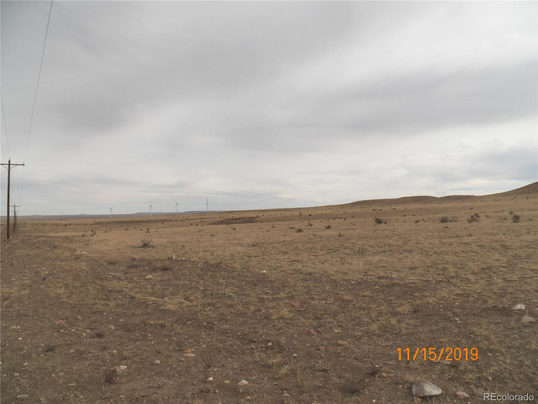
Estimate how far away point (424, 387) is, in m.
3.788
